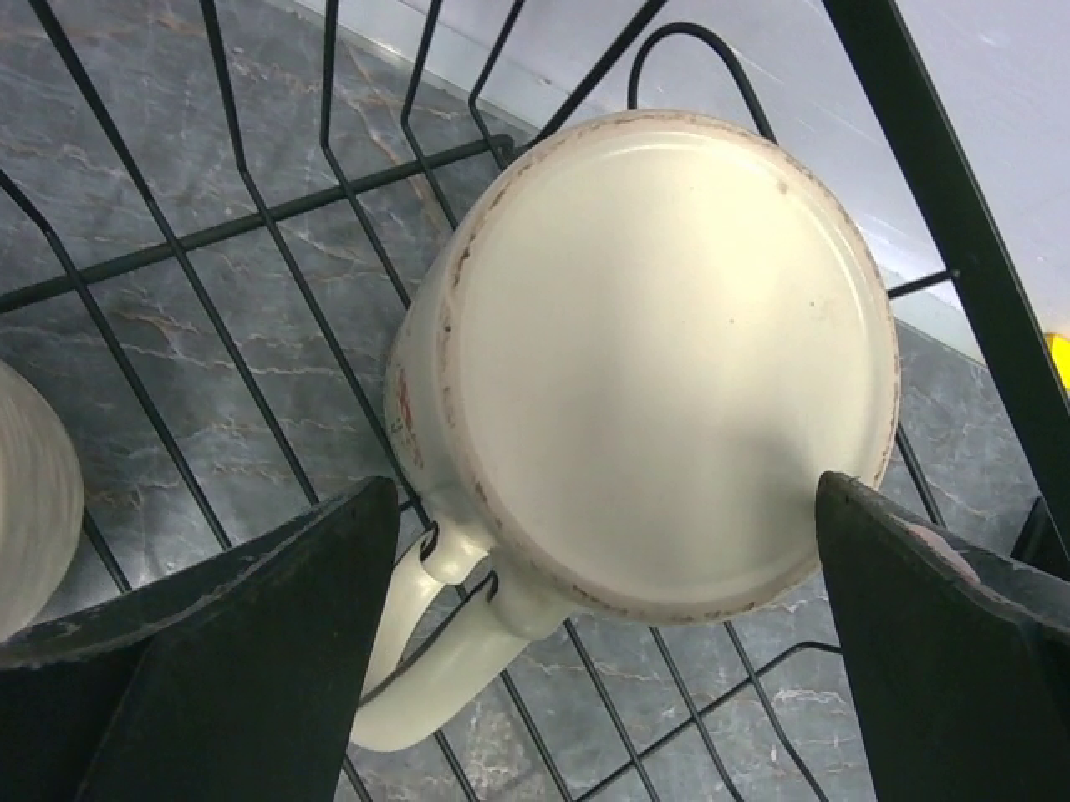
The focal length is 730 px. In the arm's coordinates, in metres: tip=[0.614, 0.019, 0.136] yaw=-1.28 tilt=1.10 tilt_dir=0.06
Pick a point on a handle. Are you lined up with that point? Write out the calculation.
Handle: pixel (510, 614)
Where the gripper would land, going straight down: (603, 493)
Offset right in the image ≈ -0.017 m
Offset up in the image ≈ -0.024 m
Image right, in the arm's axes = (cos(yaw), sin(yaw)) = (cos(-1.28), sin(-1.28)) = (0.287, -0.958)
Image up, in the arm's axes = (-sin(yaw), cos(yaw)) = (0.958, 0.287)
Move = offset right × image right + offset up × image up = -0.017 × (0.287, -0.958) + (-0.024) × (0.958, 0.287) = (-0.028, 0.009) m
Target = tip + move = (0.614, 0.019) + (-0.028, 0.009) = (0.586, 0.028) m
Distance to move = √((-0.028)² + 0.009²) = 0.029 m
Lined up (within 0.02 m)? 0.029 ≥ 0.02, so no
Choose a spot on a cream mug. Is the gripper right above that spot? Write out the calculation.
Cream mug: pixel (644, 366)
Where the gripper would land, going straight down: (603, 493)
Offset right in the image ≈ 0.002 m
Offset up in the image ≈ 0.023 m
Image right, in the arm's axes = (cos(yaw), sin(yaw)) = (cos(-1.28), sin(-1.28)) = (0.287, -0.958)
Image up, in the arm's axes = (-sin(yaw), cos(yaw)) = (0.958, 0.287)
Move = offset right × image right + offset up × image up = 0.002 × (0.287, -0.958) + 0.023 × (0.958, 0.287) = (0.023, 0.005) m
Target = tip + move = (0.614, 0.019) + (0.023, 0.005) = (0.637, 0.024) m
Distance to move = √(0.023² + 0.005²) = 0.024 m
Lined up (within 0.02 m)? 0.024 ≥ 0.02, so no
